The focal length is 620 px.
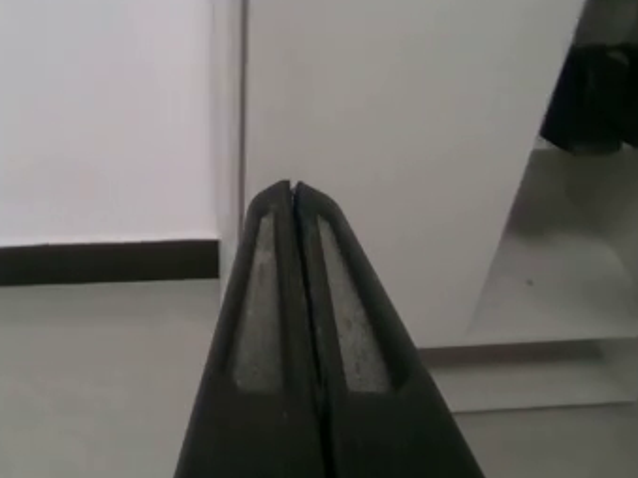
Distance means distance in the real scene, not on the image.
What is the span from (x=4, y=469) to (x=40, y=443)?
39mm

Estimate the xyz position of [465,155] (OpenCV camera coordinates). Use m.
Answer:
(0.103, -0.060, 0.453)

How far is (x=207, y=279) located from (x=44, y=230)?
20.0 centimetres

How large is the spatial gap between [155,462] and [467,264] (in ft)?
1.139

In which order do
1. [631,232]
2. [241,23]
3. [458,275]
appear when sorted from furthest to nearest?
[631,232]
[458,275]
[241,23]

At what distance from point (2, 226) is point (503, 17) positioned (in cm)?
55.1

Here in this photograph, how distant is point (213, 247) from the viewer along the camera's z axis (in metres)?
0.711

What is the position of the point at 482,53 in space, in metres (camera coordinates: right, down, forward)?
(0.103, -0.119, 0.404)

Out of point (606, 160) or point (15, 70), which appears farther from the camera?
point (606, 160)

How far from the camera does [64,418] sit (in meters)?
0.595

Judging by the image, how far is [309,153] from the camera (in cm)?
42.1

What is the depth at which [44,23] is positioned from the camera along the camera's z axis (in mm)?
542

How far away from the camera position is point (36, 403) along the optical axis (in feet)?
1.973

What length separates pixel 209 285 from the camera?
0.728m

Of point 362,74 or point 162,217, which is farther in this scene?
point 162,217

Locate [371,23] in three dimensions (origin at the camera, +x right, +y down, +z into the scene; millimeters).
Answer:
(30, -131, 374)

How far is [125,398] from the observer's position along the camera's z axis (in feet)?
2.036

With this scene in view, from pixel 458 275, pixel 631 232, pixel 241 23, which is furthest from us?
pixel 631 232

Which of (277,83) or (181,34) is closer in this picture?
(277,83)

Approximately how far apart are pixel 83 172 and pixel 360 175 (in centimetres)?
34.3

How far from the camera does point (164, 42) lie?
1.887ft

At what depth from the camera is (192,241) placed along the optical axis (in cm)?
70.4

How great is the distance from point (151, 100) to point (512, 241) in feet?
1.375
